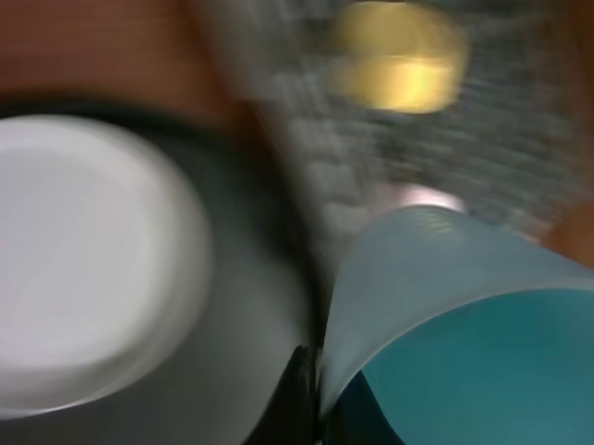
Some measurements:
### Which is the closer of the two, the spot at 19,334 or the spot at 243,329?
The spot at 19,334 is in front.

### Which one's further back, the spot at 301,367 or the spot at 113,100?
The spot at 113,100 is further.

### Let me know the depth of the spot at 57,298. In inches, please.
Depth: 11.0 inches.

